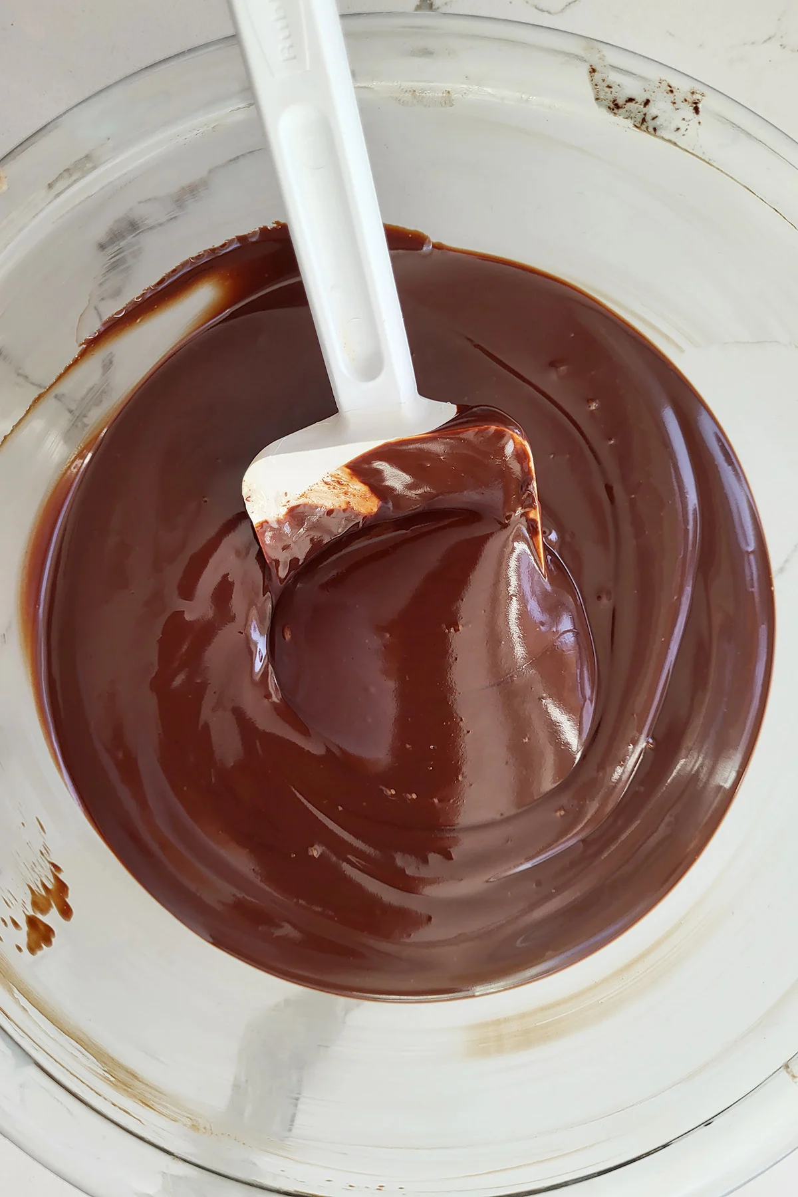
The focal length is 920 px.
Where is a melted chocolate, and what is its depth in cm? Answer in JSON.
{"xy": [410, 642], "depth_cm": 18.2}
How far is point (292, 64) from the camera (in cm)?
13.9
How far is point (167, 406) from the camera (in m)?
0.184
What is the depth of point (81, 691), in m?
0.191
